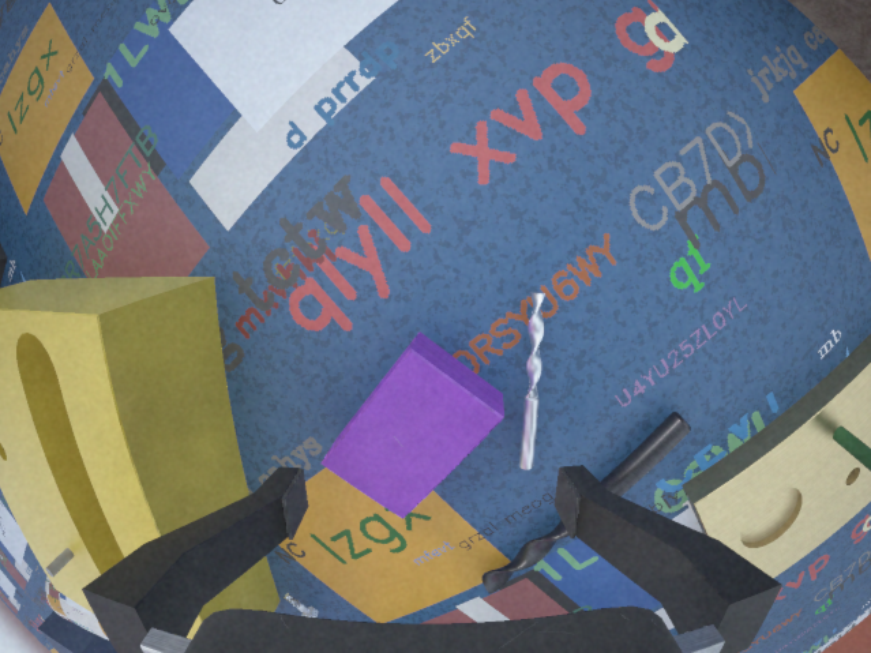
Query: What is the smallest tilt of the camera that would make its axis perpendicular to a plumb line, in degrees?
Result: 73
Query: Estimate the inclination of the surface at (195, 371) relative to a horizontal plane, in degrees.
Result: 90
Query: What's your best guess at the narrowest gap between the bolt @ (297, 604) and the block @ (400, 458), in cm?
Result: 11
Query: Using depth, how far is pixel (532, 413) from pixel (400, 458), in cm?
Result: 5
